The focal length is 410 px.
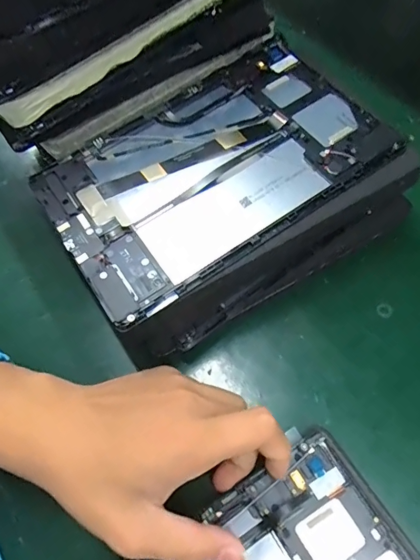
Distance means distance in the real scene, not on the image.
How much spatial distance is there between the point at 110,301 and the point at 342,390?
0.590 ft

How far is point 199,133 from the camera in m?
0.318

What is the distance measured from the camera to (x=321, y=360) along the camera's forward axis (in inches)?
12.38

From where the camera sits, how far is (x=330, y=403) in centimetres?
30.1

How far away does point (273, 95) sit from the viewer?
0.331 metres

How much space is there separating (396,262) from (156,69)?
25.9 cm

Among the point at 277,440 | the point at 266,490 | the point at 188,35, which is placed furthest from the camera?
the point at 188,35

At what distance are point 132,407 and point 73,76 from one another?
241mm

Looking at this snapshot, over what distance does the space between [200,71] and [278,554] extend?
1.244 ft

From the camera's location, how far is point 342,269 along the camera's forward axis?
337 mm

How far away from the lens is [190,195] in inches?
11.63

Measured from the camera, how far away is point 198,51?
360mm

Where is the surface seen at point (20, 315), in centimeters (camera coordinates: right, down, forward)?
(-16.2, 3.0, 35.3)

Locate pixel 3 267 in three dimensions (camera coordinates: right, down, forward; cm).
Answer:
(-19.4, -1.2, 38.9)

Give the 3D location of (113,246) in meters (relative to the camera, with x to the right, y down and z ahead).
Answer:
(-0.065, -0.022, 0.278)

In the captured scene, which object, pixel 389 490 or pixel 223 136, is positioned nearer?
pixel 389 490

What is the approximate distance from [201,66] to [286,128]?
0.118 meters

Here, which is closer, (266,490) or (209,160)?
(266,490)

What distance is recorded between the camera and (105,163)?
1.037 ft

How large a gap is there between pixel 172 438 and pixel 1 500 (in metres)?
0.148

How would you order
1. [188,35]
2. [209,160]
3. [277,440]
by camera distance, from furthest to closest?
[188,35], [209,160], [277,440]

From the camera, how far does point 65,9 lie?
278mm

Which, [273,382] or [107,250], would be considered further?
[273,382]
